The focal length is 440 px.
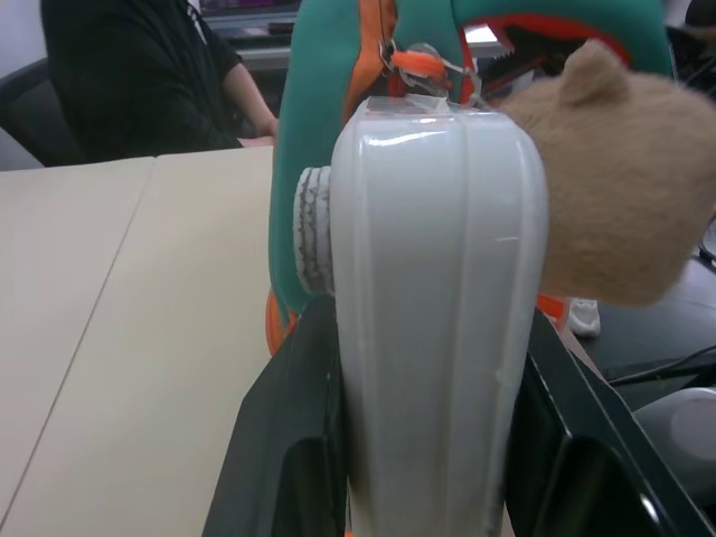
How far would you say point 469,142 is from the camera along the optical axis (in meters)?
0.06

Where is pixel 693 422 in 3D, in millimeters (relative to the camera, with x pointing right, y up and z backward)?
(316, -144, -410)

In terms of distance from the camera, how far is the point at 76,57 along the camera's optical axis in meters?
0.83

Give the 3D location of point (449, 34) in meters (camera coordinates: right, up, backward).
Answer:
(0.026, 0.067, -0.123)

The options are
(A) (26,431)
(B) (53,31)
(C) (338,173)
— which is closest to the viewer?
(C) (338,173)

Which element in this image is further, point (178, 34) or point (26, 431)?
point (178, 34)

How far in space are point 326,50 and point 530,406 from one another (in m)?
0.10

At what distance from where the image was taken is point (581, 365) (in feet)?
0.21

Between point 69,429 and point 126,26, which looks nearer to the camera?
point 69,429

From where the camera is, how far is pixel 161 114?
0.86 meters

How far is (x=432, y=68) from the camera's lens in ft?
0.40

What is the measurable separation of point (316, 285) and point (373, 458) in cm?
2.7

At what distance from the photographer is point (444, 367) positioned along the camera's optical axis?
0.06 meters

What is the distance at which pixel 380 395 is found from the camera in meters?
0.06

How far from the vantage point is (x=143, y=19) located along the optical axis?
846 millimetres

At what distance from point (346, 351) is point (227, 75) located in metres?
1.05

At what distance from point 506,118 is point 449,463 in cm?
5.3
